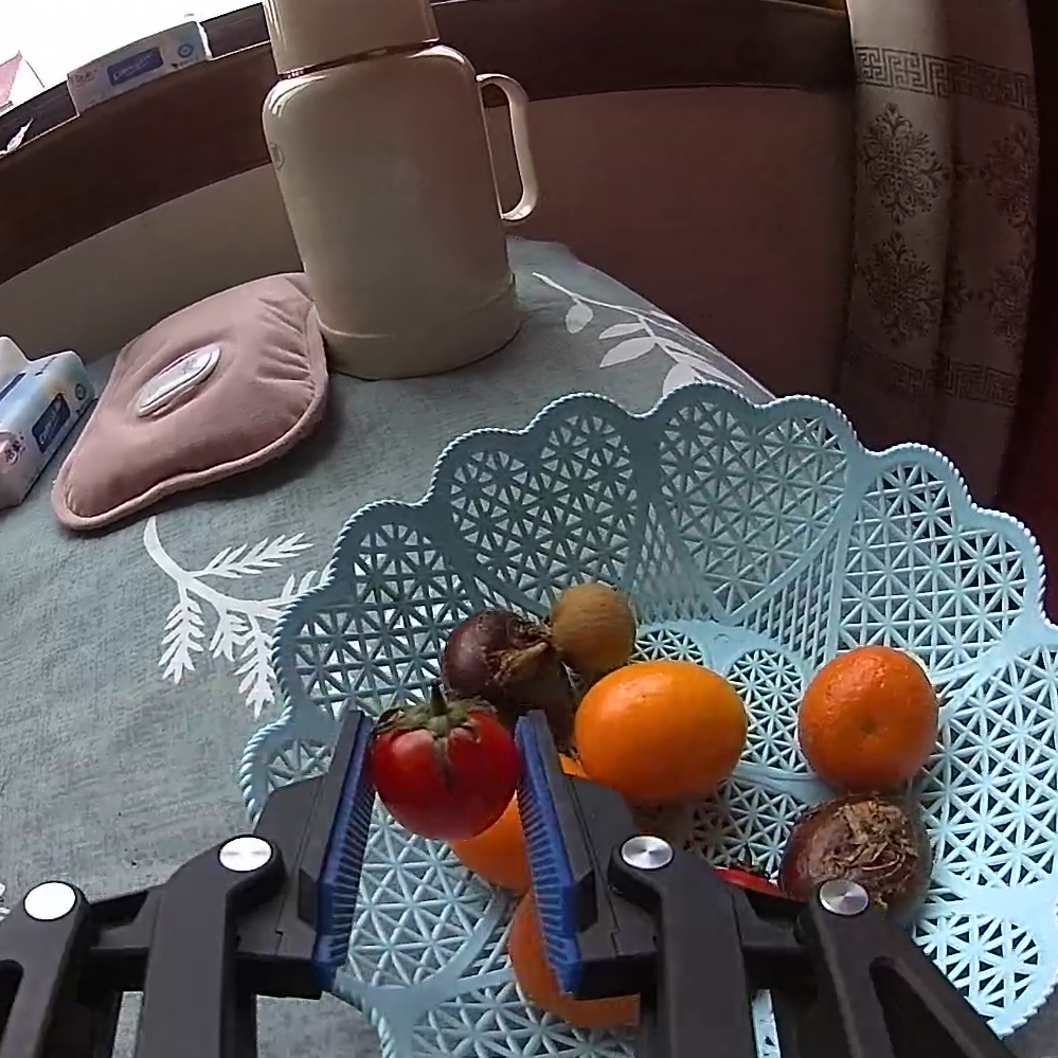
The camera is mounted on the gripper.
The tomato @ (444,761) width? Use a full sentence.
Measured across, the tomato @ (444,761) comes to 0.024 metres.

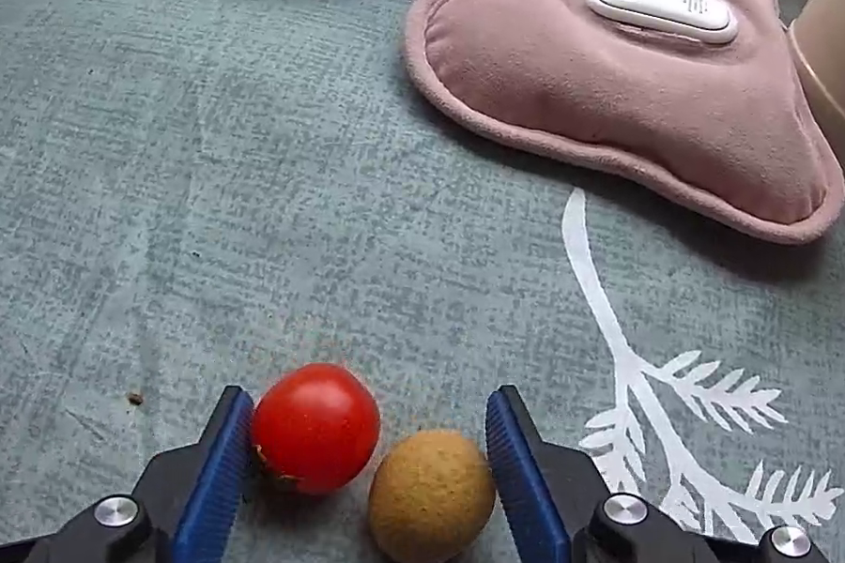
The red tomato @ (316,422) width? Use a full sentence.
Measured across, the red tomato @ (316,422) comes to 0.026 metres.

